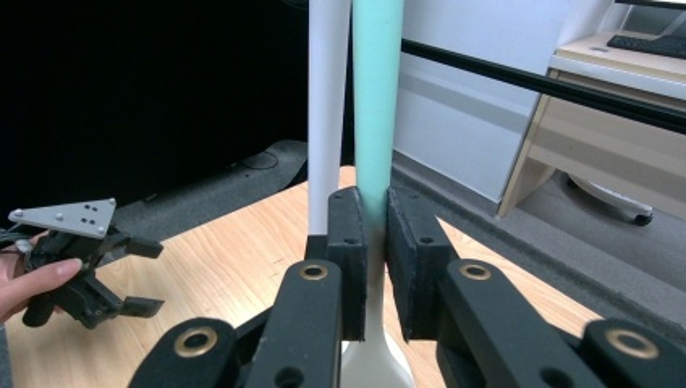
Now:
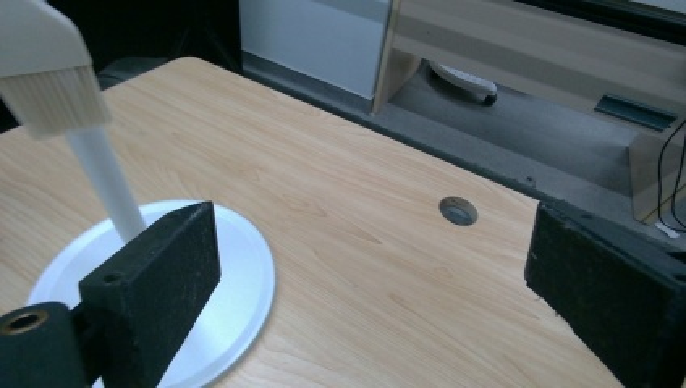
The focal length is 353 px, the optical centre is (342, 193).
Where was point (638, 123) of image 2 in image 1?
out of view
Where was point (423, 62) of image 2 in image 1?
[558, 170]
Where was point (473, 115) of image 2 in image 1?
[619, 234]
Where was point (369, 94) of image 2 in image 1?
[497, 197]
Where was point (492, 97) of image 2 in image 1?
[646, 217]
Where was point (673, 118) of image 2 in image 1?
out of view
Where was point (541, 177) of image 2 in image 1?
out of view
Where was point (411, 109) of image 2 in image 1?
[542, 217]
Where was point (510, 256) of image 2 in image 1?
out of view
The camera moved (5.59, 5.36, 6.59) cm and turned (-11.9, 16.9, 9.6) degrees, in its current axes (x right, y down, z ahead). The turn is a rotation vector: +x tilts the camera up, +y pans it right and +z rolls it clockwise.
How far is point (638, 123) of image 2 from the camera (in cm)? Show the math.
Match in image 1: out of view, so can't triangulate
Depth by eye ≈ 118.4 cm
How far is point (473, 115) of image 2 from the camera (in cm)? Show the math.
Match in image 1: (619, 234)
Lens distortion: small
Without the rotation = (619, 234) rotated by (11.9, -16.9, -9.6) degrees = (478, 128)
Disparity in y = 128 - 115 = 13 px
Pixels from centre = 128 - 193 = -65 px
Depth = (focal length * move down - pixels from centre * move ahead) / disparity = (353 * 5.36 - (-65) * 6.59) / 13 = (1892.08 - (-428.35)) / 13 = 2320.43 / 13 = 178.5 cm
